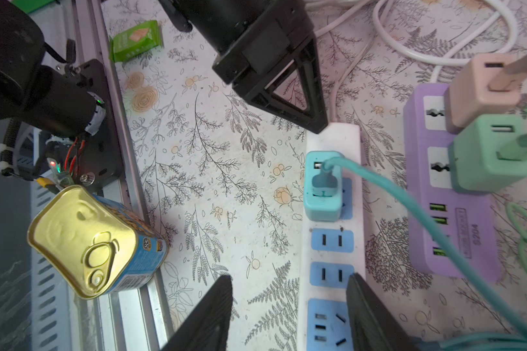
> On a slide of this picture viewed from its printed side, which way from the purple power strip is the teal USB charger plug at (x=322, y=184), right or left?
left
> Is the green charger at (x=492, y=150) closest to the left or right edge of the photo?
right
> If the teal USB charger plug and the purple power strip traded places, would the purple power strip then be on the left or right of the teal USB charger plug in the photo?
left
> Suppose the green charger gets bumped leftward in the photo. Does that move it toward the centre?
yes
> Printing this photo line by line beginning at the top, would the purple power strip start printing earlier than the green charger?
no
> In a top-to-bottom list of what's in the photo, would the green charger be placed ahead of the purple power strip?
yes
